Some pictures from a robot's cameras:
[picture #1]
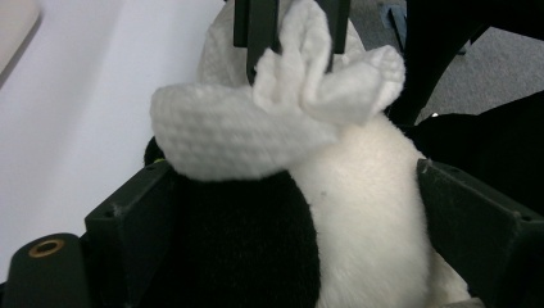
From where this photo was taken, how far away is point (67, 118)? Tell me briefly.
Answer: Its depth is about 0.255 meters.
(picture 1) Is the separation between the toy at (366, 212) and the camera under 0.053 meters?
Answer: No.
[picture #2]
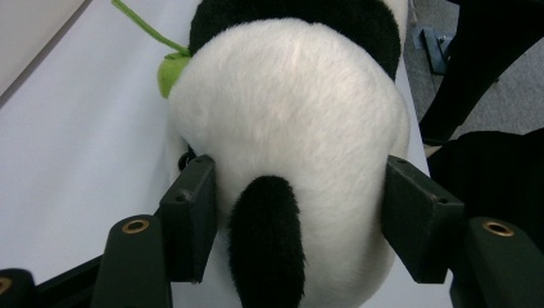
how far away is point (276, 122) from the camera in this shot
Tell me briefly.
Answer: I'd say 0.075 meters.
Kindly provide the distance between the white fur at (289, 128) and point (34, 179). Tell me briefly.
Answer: I get 0.227 meters.
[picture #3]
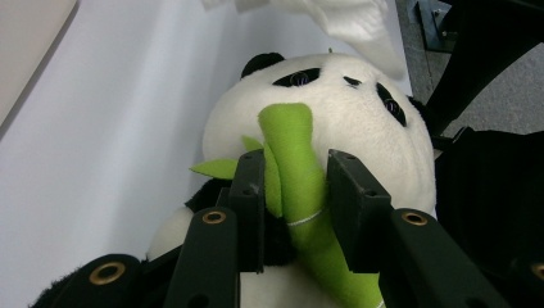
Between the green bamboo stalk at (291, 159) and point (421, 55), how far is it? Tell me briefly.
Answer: I get 1.317 meters.
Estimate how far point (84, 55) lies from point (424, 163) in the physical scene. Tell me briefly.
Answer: Just about 0.301 meters.
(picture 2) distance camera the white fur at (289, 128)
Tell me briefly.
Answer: The depth is 0.075 meters.
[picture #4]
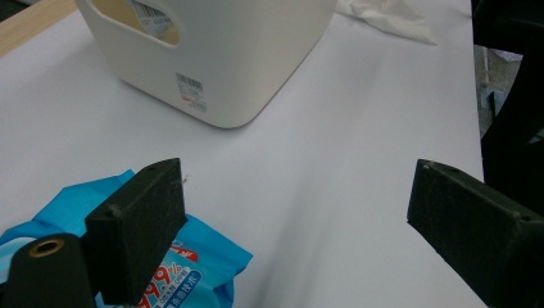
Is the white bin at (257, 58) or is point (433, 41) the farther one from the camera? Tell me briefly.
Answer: I think point (433, 41).
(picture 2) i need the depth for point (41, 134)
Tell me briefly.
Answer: About 0.225 meters from the camera.
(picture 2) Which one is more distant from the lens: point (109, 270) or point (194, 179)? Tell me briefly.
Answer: The more distant is point (194, 179).
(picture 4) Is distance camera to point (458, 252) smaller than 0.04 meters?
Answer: No.
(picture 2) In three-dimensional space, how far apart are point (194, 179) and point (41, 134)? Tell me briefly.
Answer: The distance is about 0.223 meters.
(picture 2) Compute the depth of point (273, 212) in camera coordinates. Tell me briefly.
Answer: Estimated at 0.073 meters.
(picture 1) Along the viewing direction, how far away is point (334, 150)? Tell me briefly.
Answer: Roughly 0.092 meters.
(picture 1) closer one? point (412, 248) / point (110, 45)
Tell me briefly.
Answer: Point (412, 248), by the look of it.
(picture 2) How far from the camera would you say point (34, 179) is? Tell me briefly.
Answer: Looks like 0.207 meters.
